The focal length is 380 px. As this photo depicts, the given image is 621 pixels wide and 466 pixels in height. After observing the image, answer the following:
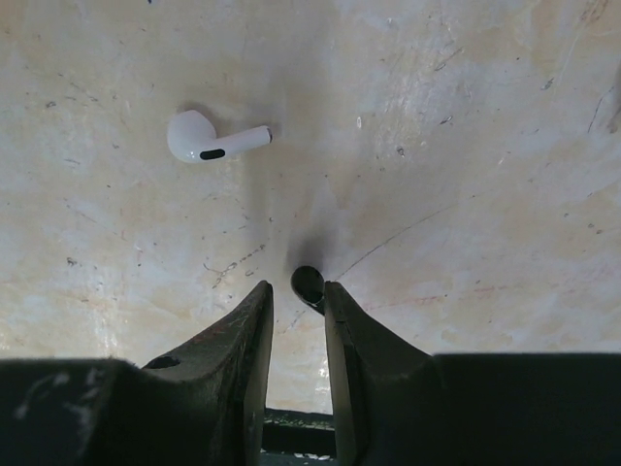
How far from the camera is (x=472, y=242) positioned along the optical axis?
0.154 m

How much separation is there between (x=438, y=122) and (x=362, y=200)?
38 millimetres

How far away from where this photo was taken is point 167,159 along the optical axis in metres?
0.134

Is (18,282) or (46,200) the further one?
(18,282)

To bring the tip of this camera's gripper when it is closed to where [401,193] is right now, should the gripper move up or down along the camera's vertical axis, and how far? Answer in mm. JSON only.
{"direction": "up", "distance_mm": 36}

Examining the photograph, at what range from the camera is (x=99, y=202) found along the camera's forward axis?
0.467 feet

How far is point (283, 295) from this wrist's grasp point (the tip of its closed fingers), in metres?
0.021

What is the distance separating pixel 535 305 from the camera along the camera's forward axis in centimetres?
17.3

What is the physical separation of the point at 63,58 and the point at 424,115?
11.6 centimetres

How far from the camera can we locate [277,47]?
0.378ft

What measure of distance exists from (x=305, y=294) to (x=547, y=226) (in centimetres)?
10.0

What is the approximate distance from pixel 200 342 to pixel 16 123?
104 mm

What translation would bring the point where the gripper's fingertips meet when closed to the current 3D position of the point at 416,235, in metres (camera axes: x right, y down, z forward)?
(0.046, -0.020, 0.003)

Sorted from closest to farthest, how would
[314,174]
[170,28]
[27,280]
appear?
[170,28] → [314,174] → [27,280]

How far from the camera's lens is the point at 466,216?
0.147m

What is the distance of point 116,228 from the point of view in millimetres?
149

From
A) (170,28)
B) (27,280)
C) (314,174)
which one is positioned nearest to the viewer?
(170,28)

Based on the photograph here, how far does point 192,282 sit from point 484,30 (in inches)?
5.53

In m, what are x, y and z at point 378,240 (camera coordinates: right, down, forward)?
(0.027, 0.002, 0.153)

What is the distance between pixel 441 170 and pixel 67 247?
15.0cm

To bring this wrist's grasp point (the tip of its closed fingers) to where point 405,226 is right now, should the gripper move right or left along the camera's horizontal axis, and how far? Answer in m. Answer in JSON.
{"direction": "right", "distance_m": 0.041}

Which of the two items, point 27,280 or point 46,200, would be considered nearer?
point 46,200

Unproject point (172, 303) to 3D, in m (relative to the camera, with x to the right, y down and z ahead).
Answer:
(-0.062, 0.030, 0.170)

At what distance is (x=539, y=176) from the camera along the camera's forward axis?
0.455ft

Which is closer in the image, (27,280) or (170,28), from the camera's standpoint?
(170,28)

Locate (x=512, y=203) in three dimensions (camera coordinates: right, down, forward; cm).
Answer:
(7.7, -1.3, 14.5)

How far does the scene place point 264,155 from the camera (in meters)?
0.134
